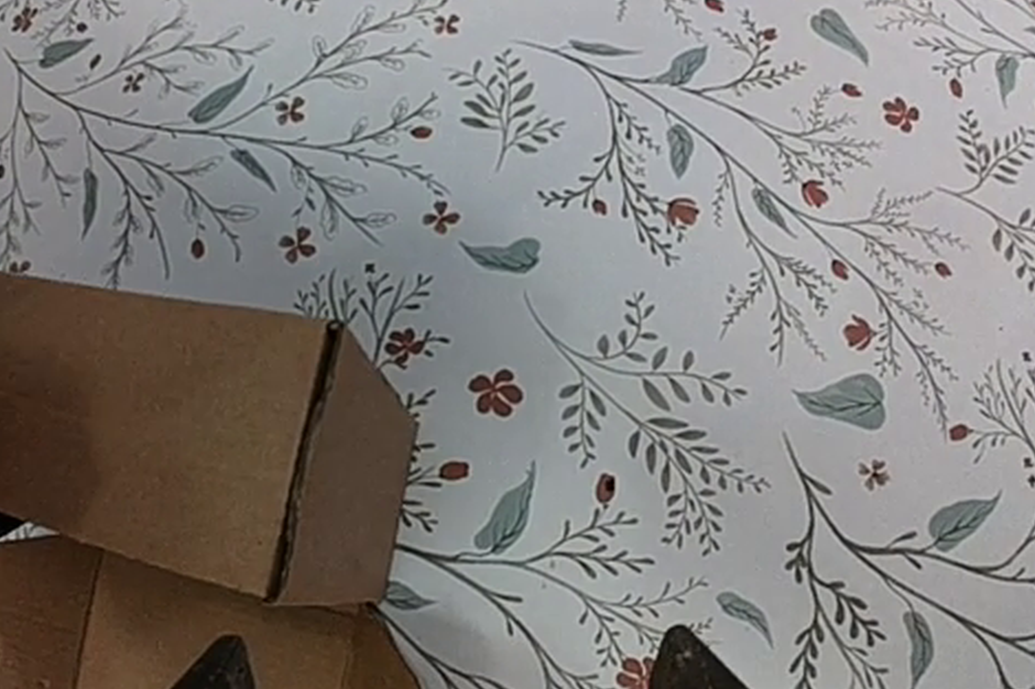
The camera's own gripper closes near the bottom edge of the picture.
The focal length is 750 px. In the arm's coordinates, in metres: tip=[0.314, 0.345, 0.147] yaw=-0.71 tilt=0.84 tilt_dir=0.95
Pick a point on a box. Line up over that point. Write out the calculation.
Box: pixel (201, 441)
Spot straight below the gripper: (495, 622)
Gap right in the image ≈ -0.055 m
Gap up in the image ≈ 0.042 m
Image right, in the arm's axes = (cos(yaw), sin(yaw)) = (cos(-0.71), sin(-0.71)) = (0.758, -0.652)
Image up, in the arm's axes = (-sin(yaw), cos(yaw)) = (0.652, 0.758)
Move = gap right · image right + gap up · image up = -0.055 · (0.758, -0.652) + 0.042 · (0.652, 0.758) = (-0.014, 0.068) m
Goal = tip + move = (0.314, 0.345) + (-0.014, 0.068) = (0.300, 0.413) m
Length of the move = √((-0.014)² + 0.068²) = 0.069 m
Already lined up (within 0.02 m)? 0.069 ≥ 0.02, so no
